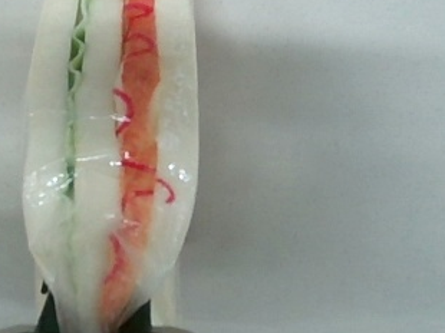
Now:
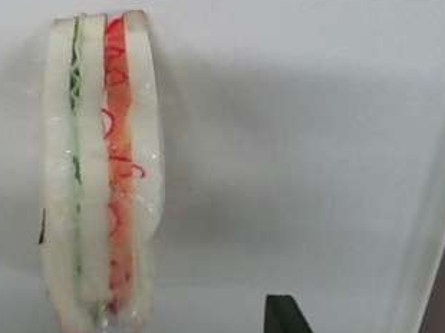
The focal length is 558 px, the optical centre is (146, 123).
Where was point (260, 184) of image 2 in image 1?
[320, 195]
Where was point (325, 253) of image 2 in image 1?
[399, 277]
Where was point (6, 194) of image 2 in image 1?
[1, 213]
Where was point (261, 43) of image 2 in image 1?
[324, 16]
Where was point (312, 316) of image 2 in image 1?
out of view
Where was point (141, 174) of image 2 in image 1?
[175, 194]
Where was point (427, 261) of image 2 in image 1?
out of view
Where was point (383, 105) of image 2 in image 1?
out of view
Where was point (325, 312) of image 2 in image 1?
out of view
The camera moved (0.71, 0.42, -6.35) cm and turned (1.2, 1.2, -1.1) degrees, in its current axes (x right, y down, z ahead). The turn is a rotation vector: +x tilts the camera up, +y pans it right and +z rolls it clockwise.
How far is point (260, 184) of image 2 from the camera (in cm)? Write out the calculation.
Match in image 1: (320, 195)
Lens distortion: small
Corrected for the turn = (320, 195) rotated by (-1.2, -1.2, 1.1) degrees = (306, 210)
Shift in x = 306 − 260 = 46 px
Pixels from centre = 306 − 146 = 160 px
Depth = (focal length × move right − pixels from centre × move ahead) ÷ shift = (558 × 0.71 − 160 × (-6.35)) ÷ 46 = (396.18 − (-1016)) ÷ 46 = 1412.18 ÷ 46 = 30.7 cm
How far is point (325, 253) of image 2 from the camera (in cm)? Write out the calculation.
Match in image 1: (399, 277)
Lens distortion: small
Corrected for the turn = (399, 277) rotated by (-1.2, -1.2, 1.1) degrees = (383, 293)
Shift in x = 383 − 325 = 58 px
Pixels from centre = 383 − 146 = 237 px
Depth = (focal length × move right − pixels from centre × move ahead) ÷ shift = (558 × 0.71 − 237 × (-6.35)) ÷ 58 = (396.18 − (-1504.95)) ÷ 58 = 1901.13 ÷ 58 = 32.8 cm
